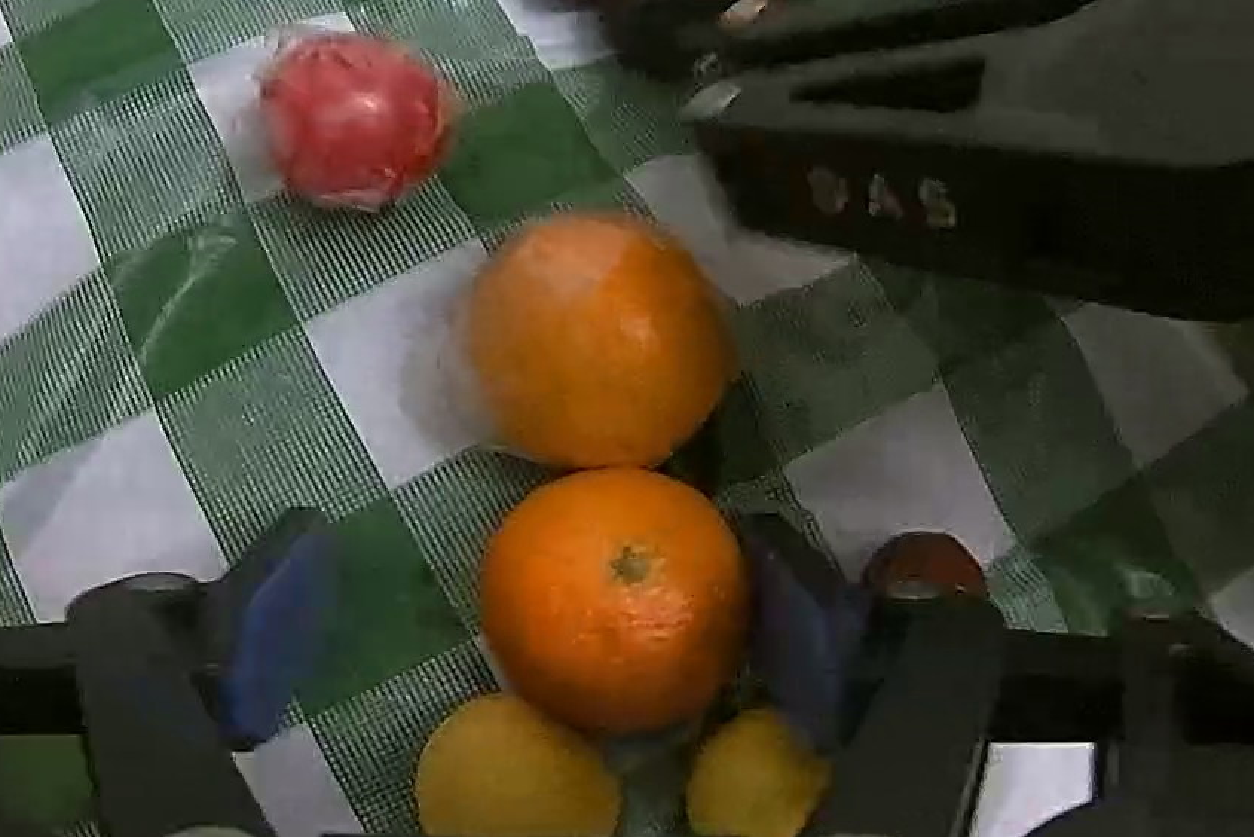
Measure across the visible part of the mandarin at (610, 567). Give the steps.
True size ≈ 3.6 cm
Edge pixels: (600, 468), (628, 736)
Size in the image = √((628 - 600)² + (736 - 468)²) = 269 px
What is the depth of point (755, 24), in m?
0.15
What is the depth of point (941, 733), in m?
0.07
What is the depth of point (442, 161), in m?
0.19
